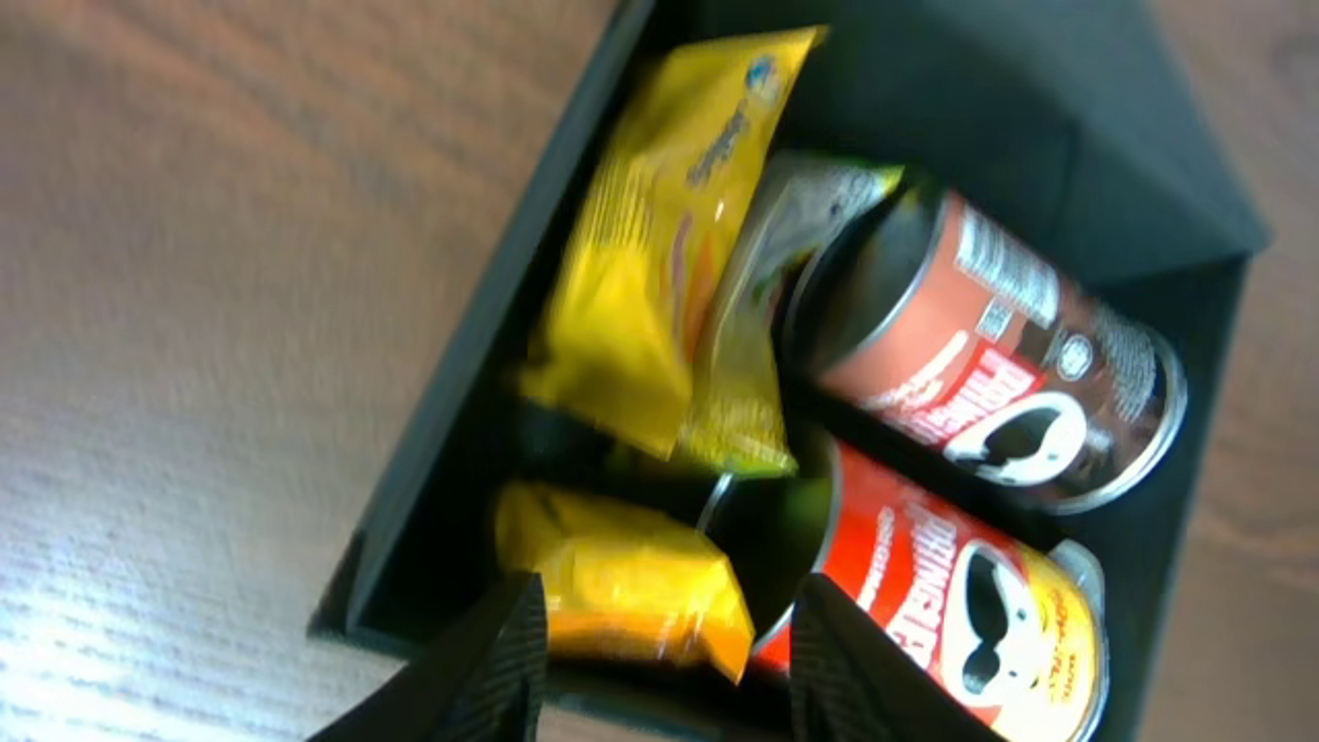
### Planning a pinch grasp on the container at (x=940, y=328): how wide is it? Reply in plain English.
Something like 2.4 in.

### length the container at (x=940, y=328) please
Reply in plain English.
Around 4.5 in, longest side.

